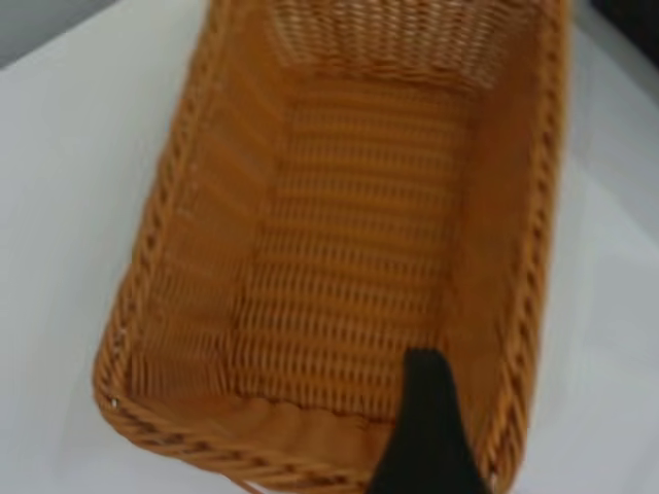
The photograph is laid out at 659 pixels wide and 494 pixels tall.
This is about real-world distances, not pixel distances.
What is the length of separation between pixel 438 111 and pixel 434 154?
3.1cm

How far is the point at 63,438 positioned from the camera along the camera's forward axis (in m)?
0.41

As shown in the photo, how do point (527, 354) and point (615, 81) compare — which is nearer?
point (527, 354)

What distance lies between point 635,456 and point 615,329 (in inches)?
2.98

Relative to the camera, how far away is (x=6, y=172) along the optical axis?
1.519 feet

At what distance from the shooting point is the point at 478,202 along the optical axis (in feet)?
1.24

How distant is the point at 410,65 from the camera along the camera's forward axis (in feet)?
1.38

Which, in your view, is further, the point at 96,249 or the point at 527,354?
the point at 96,249

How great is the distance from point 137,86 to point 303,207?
0.535 ft

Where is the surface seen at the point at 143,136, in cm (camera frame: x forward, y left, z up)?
(45.3, 13.8, 8.5)

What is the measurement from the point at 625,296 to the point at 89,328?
1.147 feet

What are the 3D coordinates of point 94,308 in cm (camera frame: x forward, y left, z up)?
(42.8, 16.3, -3.6)

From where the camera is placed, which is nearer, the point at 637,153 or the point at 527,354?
the point at 527,354

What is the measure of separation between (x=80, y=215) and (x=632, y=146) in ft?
1.25

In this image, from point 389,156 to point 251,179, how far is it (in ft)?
0.30

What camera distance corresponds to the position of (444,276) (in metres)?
0.39

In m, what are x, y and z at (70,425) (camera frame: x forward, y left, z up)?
(0.411, 0.172, -0.110)

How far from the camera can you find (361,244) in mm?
401

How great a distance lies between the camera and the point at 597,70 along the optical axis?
1.423ft

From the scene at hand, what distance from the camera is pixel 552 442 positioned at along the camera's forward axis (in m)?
0.39

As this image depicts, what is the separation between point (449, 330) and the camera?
0.38 m
